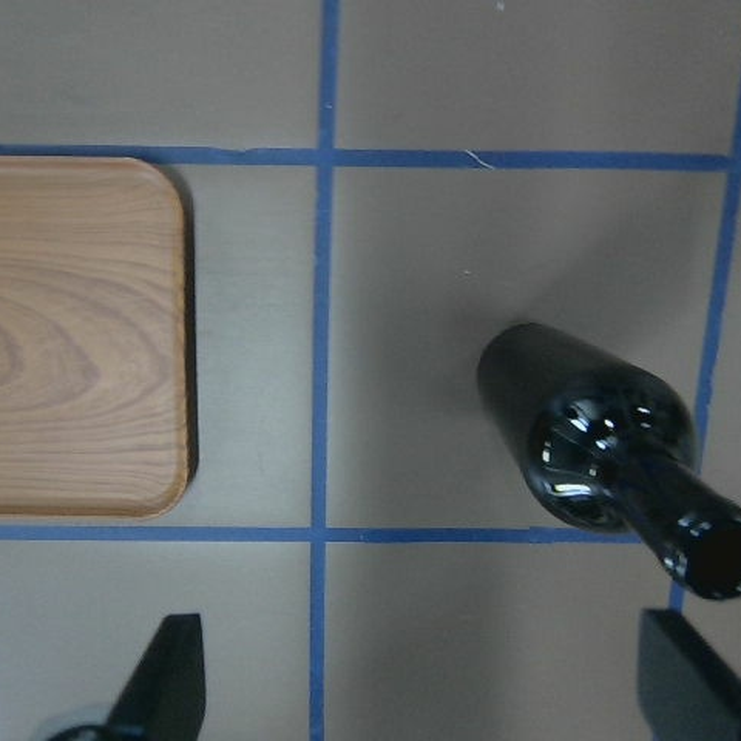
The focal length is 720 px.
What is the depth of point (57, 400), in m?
0.455
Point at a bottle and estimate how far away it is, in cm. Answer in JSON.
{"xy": [598, 433], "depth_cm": 28.5}
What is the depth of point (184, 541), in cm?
47.8
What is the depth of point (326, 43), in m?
0.410
